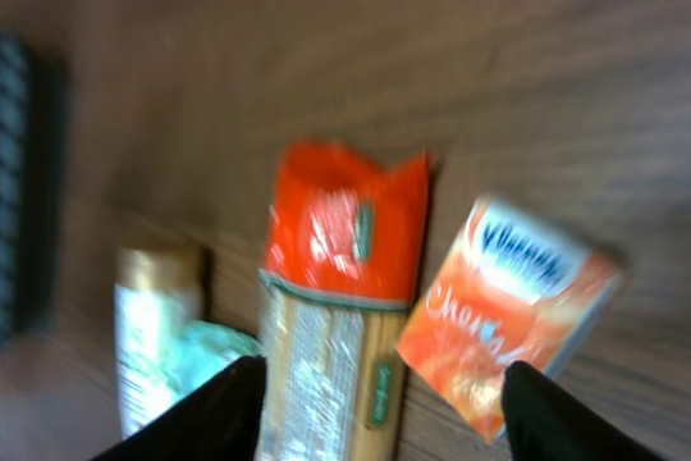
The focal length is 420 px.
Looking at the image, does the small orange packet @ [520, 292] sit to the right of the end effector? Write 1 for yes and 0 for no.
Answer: 1
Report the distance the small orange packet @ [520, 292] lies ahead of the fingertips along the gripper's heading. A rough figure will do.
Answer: 4 cm
